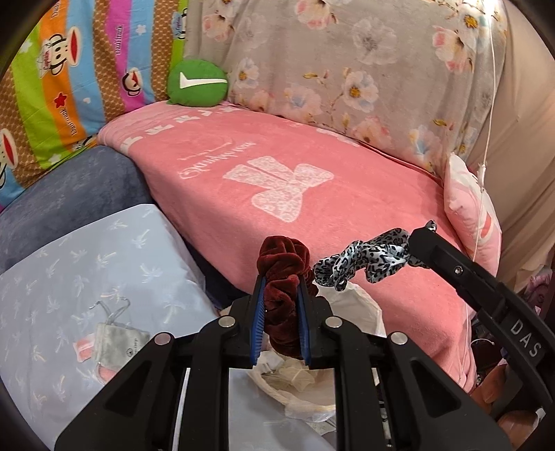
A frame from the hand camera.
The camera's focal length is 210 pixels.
Report the point-to-point distance between pixel (211, 338) and the green round cushion at (196, 87). Report lengths in cm. Digits only.
Answer: 121.6
In this picture, how far from the camera is the floral cloth at (347, 69)? Report lengths in cm. Digits only.
Answer: 65.9
Do you think pixel (233, 79) or the pink blanket at (312, 180) is closer to the camera?
Answer: pink blanket at (312, 180)
Figure out whether the green round cushion at (196, 87) or pixel (184, 177) is nearer the camera.
Answer: pixel (184, 177)
How far away from the viewer does the small grey pouch at (118, 343) sit? Report lengths in cm. Digits only.
Answer: 21.5
Give an estimate of the distance between the pink blanket at (312, 180) and the floral cloth at (347, 69). Report lengths in cm. Digits only.
Answer: 55.0
Of the white-lined trash bin at (350, 305) and pixel (155, 135), which one is farther from the camera?
Answer: pixel (155, 135)
please estimate depth for the dark red velvet scrunchie at (283, 260)
Report lengths in cm. Digits only.
Answer: 11.6
